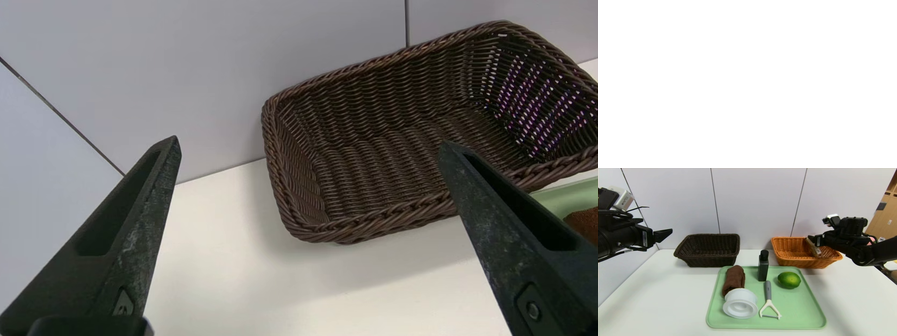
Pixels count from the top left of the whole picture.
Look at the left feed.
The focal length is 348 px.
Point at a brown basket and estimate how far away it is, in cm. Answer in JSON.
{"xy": [369, 223], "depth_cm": 27.8}
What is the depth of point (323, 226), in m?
0.289
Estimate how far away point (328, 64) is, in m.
0.397
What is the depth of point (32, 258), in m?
0.314
